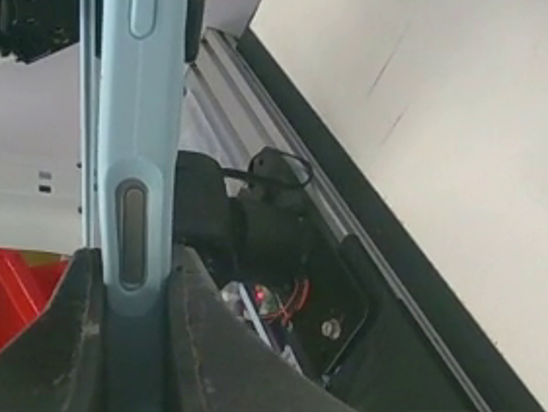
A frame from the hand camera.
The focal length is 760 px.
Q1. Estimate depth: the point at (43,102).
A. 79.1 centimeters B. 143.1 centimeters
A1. A

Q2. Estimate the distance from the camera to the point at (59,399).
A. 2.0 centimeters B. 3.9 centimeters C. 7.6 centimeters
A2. C

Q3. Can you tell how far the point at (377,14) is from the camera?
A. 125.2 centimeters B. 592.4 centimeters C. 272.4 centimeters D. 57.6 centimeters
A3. D

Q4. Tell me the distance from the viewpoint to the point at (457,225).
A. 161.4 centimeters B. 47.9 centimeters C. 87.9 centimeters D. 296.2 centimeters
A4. B

